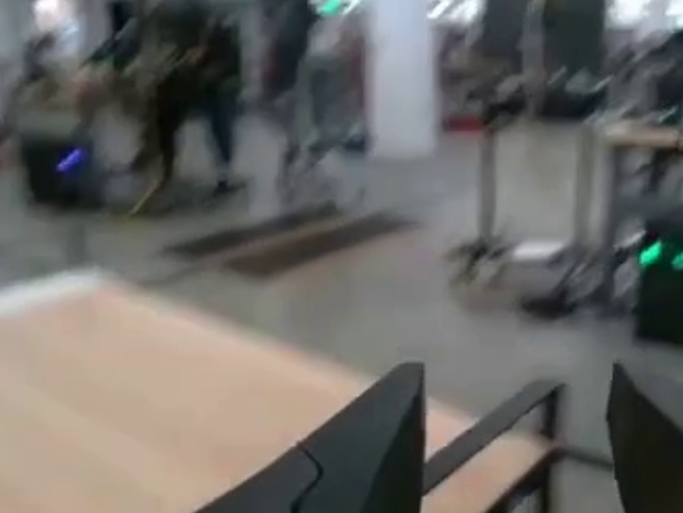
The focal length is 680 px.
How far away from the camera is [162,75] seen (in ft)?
16.270

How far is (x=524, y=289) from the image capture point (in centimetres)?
331.0

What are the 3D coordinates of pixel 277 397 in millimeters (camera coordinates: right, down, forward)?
(-30, 69, 337)

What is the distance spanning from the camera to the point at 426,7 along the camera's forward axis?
205.13 inches

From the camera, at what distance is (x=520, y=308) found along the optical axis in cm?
310.7

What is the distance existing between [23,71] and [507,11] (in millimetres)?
3950

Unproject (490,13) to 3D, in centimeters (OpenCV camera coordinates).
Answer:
(60.5, -97.5, 266.7)

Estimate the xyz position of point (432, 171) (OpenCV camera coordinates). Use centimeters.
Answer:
(81.7, -74.1, 587.3)

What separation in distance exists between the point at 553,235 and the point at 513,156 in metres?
1.028

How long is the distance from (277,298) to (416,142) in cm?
259.1

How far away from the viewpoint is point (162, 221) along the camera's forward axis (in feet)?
16.615

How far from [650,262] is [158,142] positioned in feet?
11.919

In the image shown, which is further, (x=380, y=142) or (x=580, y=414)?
(x=380, y=142)

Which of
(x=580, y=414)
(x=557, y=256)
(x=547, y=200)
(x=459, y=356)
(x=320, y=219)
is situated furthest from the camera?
(x=320, y=219)

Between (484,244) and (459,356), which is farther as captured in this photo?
(484,244)

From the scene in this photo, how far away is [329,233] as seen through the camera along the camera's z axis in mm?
4488

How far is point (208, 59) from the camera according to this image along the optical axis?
488.7 cm

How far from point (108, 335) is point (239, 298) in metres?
3.062

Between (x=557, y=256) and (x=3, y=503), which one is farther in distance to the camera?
(x=557, y=256)

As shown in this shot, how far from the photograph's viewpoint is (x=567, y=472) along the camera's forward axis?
1856 mm

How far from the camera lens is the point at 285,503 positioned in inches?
2.47

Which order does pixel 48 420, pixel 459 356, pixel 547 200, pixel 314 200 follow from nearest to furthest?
pixel 48 420 → pixel 459 356 → pixel 547 200 → pixel 314 200

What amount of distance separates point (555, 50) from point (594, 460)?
5.209 feet
